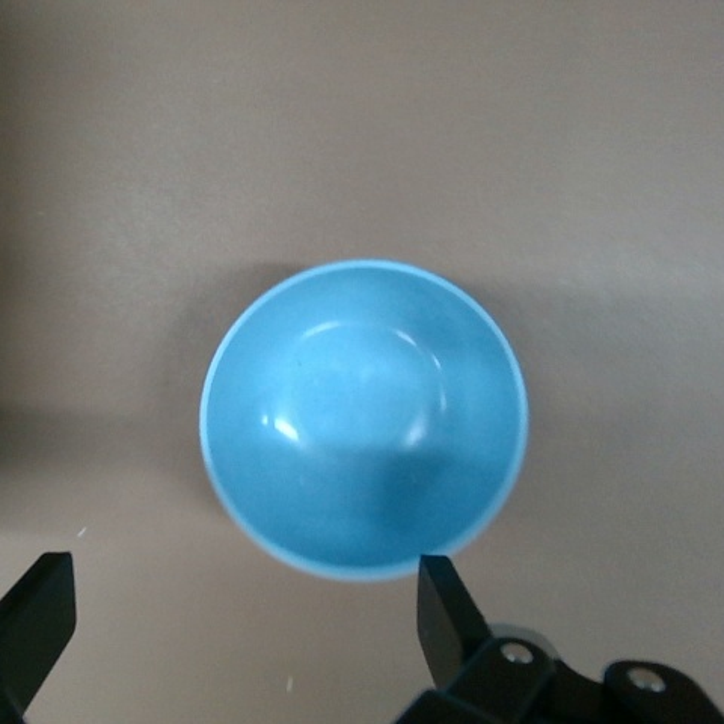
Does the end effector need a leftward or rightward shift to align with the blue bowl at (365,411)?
right

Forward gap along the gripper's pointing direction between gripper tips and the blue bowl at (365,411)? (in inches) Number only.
5

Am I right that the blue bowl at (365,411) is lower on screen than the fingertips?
no

